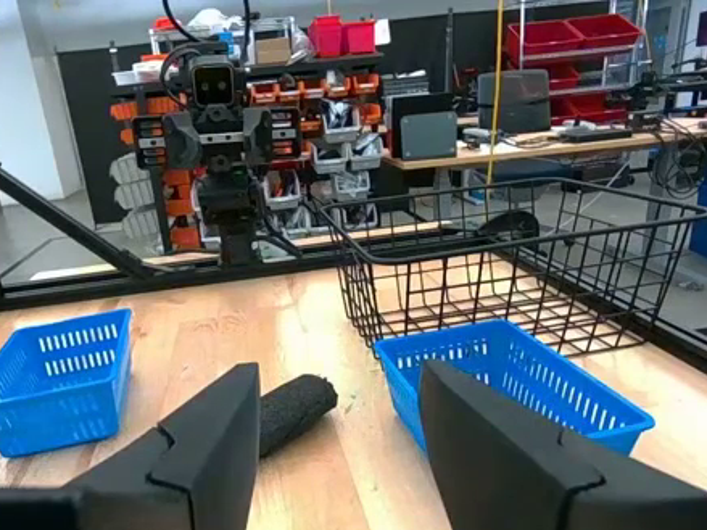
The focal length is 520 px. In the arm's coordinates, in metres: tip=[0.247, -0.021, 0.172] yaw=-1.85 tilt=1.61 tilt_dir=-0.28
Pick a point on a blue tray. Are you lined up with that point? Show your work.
Blue tray: at (490, 348)
Spot straight below the gripper: below the picture
Offset right in the picture: about 0.133 m
Offset up in the picture: about 0.279 m
Picture right, in the arm's axes = (cos(yaw), sin(yaw)) = (cos(-1.85), sin(-1.85)) = (-0.276, -0.961)
Picture up, in the arm's axes = (-sin(yaw), cos(yaw)) = (0.961, -0.276)
Move = offset right * picture right + offset up * picture up = 0.133 * (-0.276, -0.961) + 0.279 * (0.961, -0.276) = (0.231, -0.205) m
Goal = tip + move = (0.247, -0.021) + (0.231, -0.205) = (0.478, -0.226) m
Length of the move = sqrt(0.231^2 + (-0.205)^2) = 0.309 m
Lined up (within 0.02 m)? 0.309 >= 0.02, so no
